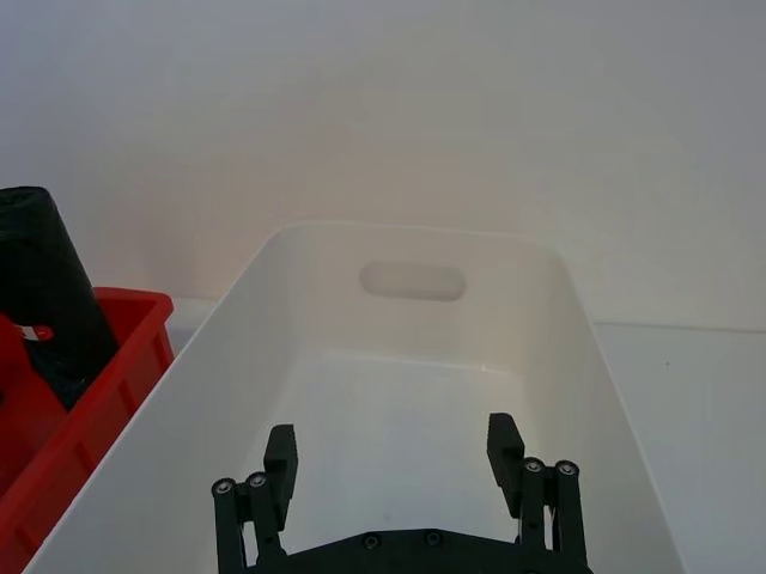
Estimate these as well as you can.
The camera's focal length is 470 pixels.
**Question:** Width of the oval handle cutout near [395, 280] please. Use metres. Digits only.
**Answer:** 0.027

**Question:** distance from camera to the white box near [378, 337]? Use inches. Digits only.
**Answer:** 14.5

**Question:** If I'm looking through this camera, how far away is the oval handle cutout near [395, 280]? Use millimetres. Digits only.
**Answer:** 344

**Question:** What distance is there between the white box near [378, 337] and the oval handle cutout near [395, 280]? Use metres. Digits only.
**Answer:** 0.053

